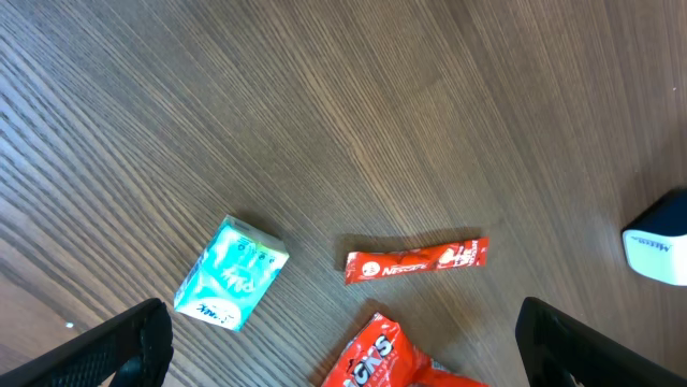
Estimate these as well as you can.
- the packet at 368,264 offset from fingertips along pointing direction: 17 cm
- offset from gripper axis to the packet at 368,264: 2 cm right, then 11 cm down
